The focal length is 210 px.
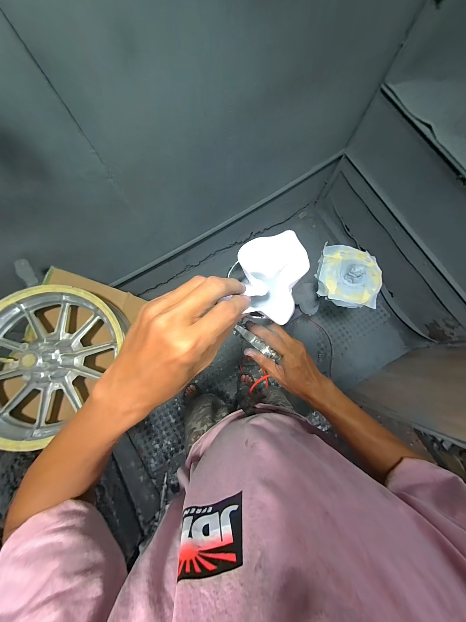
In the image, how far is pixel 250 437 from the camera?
1.148ft

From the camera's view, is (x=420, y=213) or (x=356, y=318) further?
(x=356, y=318)

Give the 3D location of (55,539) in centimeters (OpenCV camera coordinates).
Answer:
(-16.8, 21.6, 19.8)

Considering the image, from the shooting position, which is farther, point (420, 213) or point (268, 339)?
point (420, 213)

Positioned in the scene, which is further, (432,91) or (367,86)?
(432,91)

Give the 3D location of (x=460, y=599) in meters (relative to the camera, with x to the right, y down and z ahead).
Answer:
(0.154, 0.195, 0.141)

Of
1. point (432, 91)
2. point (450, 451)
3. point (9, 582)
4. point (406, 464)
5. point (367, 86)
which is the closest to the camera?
point (9, 582)

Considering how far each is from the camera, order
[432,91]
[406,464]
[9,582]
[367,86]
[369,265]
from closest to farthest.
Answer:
[9,582] → [406,464] → [369,265] → [367,86] → [432,91]

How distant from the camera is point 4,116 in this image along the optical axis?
1.466 ft

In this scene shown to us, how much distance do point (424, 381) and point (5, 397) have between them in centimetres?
163.2

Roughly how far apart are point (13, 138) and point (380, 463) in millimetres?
974

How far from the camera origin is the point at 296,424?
1.426ft

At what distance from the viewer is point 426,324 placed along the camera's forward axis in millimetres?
1243

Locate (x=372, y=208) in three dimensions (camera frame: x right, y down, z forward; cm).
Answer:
(82.6, -60.8, 124.2)

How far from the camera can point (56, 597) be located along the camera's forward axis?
16.6cm

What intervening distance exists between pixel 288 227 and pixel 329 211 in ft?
1.01

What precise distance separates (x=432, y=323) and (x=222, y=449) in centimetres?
145.6

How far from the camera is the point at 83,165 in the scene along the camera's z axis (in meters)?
0.60

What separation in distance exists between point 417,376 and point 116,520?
1.66 metres

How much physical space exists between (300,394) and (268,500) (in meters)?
0.16

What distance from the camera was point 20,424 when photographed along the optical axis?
59.8 centimetres

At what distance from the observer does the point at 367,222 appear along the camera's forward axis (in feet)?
4.34

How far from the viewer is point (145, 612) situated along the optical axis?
6.13 inches
